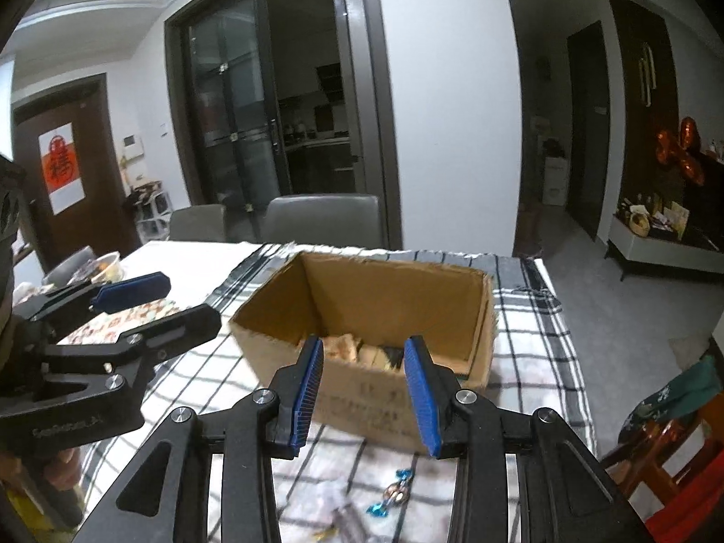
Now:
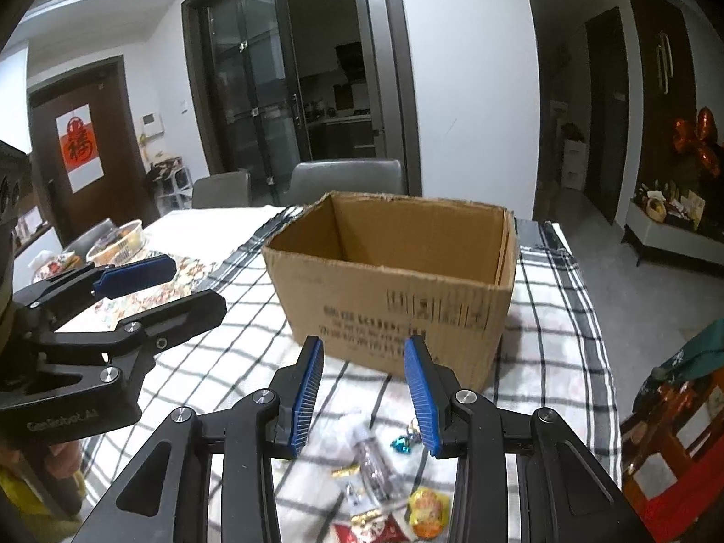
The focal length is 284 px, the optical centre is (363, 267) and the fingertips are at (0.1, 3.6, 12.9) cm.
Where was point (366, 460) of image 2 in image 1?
[345, 523]
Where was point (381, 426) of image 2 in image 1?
[358, 491]
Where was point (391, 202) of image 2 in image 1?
[363, 263]
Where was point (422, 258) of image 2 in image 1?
[396, 318]
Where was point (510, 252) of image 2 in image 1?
[488, 325]
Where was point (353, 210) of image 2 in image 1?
[325, 271]
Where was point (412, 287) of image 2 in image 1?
[381, 381]
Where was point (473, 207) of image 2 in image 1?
[450, 271]
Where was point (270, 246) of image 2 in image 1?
[237, 321]
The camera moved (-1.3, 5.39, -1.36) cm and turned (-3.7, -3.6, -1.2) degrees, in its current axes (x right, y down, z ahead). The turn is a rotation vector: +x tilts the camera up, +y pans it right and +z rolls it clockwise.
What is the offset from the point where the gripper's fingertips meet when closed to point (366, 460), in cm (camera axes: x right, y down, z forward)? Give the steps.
Same point in image 1: (345, 523)
Lens distortion: too large to triangulate
Depth ≈ 21.0 cm
Right of the camera ≈ 0.3 cm
Down from the camera ≈ 17.2 cm
Offset = (right, down, depth) − fingertips = (0.3, 17.2, 21.0) − (0.1, 3.6, 12.9) = (0.2, 13.6, 8.1) cm
Is that point where the fingertips would close? no
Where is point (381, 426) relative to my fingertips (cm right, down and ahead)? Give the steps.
Same point in image 1: (358, 491)
Lens distortion: too large to triangulate
Depth ≈ 24.9 cm
Right of the camera ≈ 1.8 cm
Down from the camera ≈ 15.8 cm
Offset = (right, down, depth) − fingertips = (1.8, 15.8, 24.9) − (0.1, 3.6, 12.9) = (1.7, 12.2, 12.0) cm
Is that point where the fingertips would close? no
